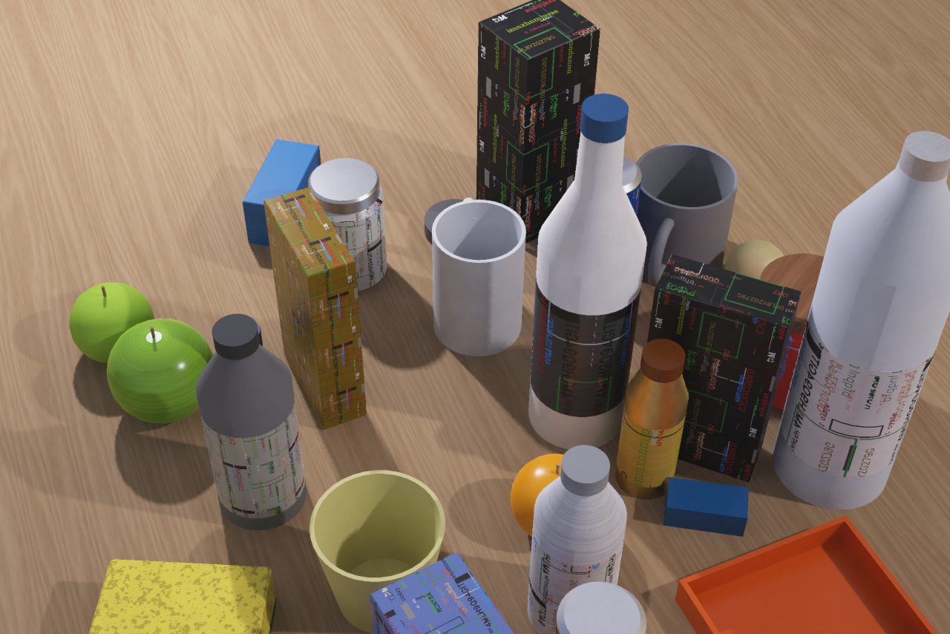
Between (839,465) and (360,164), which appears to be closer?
(839,465)

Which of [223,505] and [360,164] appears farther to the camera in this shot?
[360,164]

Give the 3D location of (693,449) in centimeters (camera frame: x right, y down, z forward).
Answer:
(16.7, 10.1, 103.2)

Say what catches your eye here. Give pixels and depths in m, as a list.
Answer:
- bottle (870, 333): 0.884 m

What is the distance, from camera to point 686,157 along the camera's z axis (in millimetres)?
1181

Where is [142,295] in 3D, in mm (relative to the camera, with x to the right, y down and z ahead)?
(-272, -18, 1103)

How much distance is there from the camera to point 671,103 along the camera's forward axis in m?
1.368

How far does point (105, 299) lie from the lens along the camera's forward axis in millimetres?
1077

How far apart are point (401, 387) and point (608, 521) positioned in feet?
0.968

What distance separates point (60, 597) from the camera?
95.6cm

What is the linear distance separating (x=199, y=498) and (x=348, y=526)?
0.139 m

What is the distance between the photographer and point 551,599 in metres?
0.897

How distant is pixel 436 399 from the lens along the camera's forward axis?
1088 mm

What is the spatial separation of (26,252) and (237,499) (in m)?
0.376

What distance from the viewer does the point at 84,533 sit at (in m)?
0.994

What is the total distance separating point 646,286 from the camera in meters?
1.182

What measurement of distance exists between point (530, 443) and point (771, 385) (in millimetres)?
203

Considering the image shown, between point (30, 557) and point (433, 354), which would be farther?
point (433, 354)
